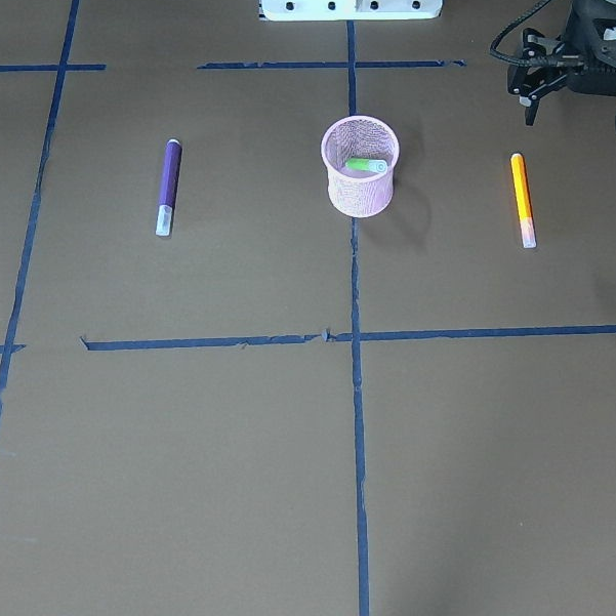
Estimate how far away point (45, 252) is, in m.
0.859
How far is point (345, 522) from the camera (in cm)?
75.0
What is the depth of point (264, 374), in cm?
81.2
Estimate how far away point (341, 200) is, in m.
0.881
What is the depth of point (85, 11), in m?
1.014
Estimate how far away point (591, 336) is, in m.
0.848
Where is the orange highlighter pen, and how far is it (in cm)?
(523, 194), 91.4 cm
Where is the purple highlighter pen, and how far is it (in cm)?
(172, 154), 91.7 cm
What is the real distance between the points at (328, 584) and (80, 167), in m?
0.594
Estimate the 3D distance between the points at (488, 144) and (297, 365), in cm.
39.0
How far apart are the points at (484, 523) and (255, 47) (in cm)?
69.9
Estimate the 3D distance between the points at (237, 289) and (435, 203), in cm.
27.0
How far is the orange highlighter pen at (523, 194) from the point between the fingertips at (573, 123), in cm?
20.1
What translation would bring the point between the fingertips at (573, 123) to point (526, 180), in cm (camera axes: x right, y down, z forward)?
-1.4, 3.8, 20.0
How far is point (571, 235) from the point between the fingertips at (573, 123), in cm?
21.9
